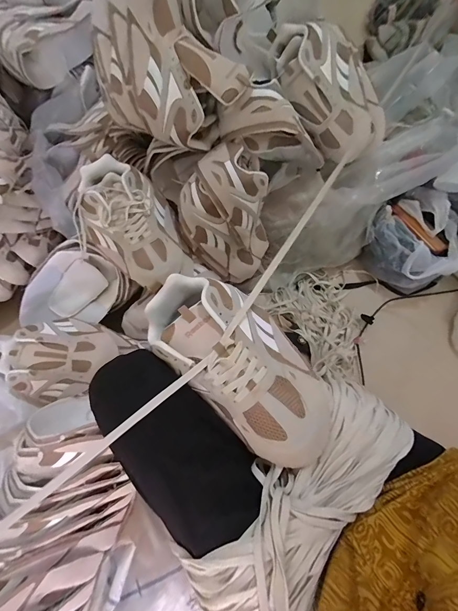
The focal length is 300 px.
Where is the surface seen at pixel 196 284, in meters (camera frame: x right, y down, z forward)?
(-0.043, -0.028, 0.390)

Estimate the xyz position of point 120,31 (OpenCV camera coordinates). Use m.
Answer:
(-0.178, -0.447, 0.483)

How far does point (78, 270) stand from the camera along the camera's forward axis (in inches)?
27.82

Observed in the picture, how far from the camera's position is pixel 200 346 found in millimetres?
342

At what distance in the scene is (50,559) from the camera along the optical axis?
0.445m

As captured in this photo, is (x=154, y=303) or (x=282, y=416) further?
(x=154, y=303)

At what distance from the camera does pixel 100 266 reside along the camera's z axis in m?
0.718

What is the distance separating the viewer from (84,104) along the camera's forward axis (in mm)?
703

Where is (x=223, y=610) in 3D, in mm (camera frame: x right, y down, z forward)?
(-5, 292, 283)

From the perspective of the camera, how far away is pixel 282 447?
0.311 m

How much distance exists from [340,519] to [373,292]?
23.51 inches

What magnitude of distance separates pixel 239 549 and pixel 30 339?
528mm

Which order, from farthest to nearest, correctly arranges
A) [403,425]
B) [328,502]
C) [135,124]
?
1. [135,124]
2. [403,425]
3. [328,502]

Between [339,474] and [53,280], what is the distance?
26.85 inches

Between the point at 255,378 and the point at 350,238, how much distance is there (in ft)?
1.739

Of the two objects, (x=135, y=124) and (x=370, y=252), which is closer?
(x=135, y=124)

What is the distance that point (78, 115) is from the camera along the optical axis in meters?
0.708

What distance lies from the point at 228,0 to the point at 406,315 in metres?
0.783

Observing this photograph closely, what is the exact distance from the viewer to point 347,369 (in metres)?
0.711

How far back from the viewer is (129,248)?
56.3cm

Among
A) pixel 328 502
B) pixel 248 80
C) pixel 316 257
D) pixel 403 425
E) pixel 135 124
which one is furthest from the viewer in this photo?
pixel 316 257

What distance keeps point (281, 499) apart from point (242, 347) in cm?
16.3

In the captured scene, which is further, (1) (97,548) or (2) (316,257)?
(2) (316,257)
